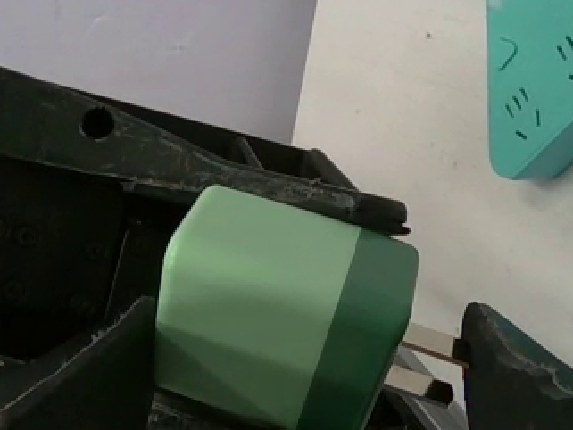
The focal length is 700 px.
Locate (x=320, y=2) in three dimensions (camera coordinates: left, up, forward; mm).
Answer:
(-35, 214, 712)

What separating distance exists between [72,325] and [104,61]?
0.57 meters

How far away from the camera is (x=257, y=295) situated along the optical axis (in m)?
0.13

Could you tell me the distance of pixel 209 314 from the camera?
12.9 cm

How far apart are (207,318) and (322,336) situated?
0.02m

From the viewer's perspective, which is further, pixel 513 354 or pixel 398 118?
pixel 398 118

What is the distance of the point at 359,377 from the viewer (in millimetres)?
126

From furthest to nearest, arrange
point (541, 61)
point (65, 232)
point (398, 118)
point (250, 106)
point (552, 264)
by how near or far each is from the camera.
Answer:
point (250, 106), point (398, 118), point (552, 264), point (541, 61), point (65, 232)

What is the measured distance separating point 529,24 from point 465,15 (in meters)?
0.14

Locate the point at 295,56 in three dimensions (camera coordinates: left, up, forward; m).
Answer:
(-0.011, 0.175, 0.782)

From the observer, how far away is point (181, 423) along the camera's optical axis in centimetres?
14.5

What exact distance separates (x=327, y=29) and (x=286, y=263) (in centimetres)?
59.0

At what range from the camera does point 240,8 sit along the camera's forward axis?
0.75 m

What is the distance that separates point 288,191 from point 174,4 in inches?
24.83

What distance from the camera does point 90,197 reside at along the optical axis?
19.7cm

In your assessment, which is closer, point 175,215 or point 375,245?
point 375,245

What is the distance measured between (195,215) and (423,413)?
371 mm

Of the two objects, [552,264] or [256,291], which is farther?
[552,264]

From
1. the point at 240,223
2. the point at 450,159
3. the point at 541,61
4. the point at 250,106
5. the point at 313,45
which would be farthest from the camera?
the point at 250,106

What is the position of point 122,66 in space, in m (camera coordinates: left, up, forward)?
(0.166, 0.151, 0.734)

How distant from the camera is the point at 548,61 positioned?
31.2 centimetres

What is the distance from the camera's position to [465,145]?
43.8cm

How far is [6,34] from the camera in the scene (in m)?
0.69
